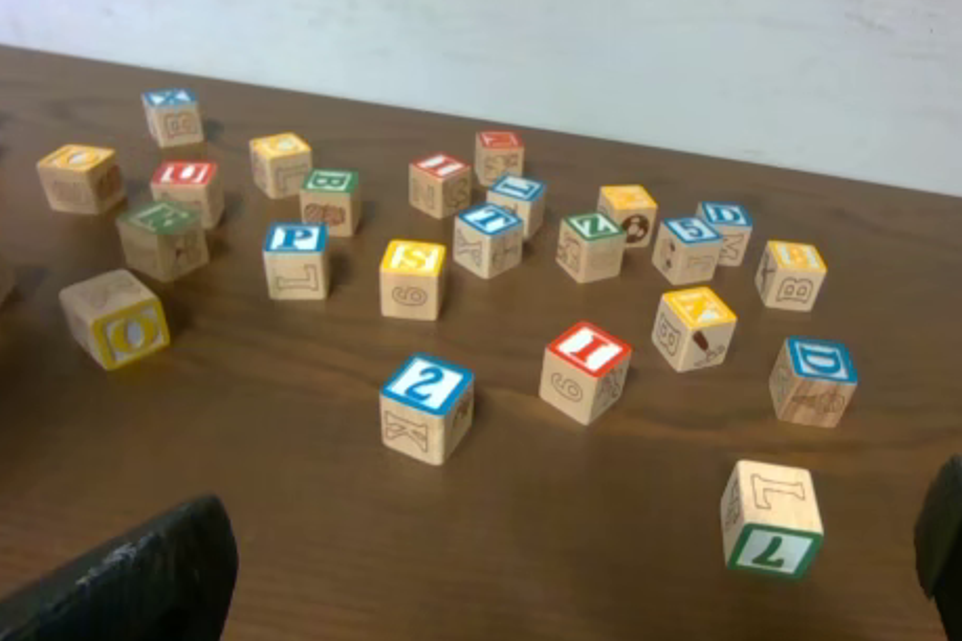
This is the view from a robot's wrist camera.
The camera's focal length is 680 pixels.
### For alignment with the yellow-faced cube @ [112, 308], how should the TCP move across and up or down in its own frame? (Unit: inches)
7.9 left; 2.0 down

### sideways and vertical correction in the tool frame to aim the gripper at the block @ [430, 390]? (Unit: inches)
2.3 left; 3.0 down

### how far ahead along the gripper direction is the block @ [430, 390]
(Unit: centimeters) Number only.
16.7

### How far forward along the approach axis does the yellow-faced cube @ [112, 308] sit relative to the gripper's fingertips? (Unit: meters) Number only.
0.194

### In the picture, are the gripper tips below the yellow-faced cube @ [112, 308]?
yes

